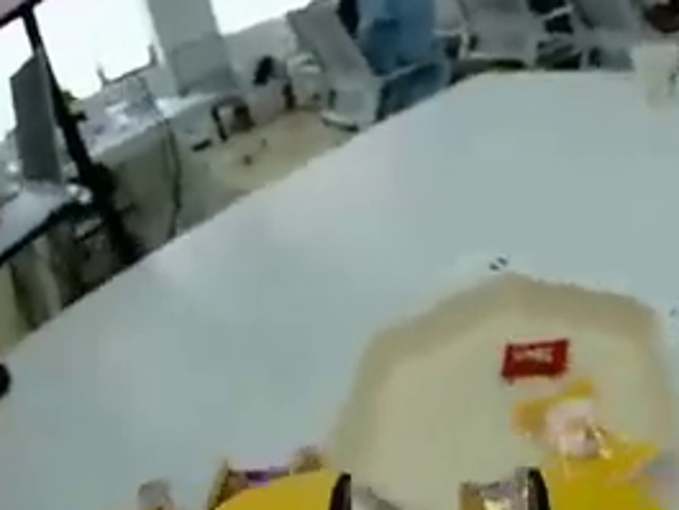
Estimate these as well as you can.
Between the spot at <641, 508> and the spot at <347, 280>, the one that comes first in depth is the spot at <641, 508>.
The spot at <352, 178> and the spot at <70, 398> sit about 47.4 cm from each other.
The range from the camera to the spot at <352, 178> is 76.3 cm.
The nearer to the camera, of the spot at <598, 460> and the spot at <70, 398>, is the spot at <598, 460>.
The spot at <167, 357> appears at a camera distance of 50.6 cm.
The direct distance between the spot at <598, 460> and the spot at <347, 280> works out to 31.6 cm.
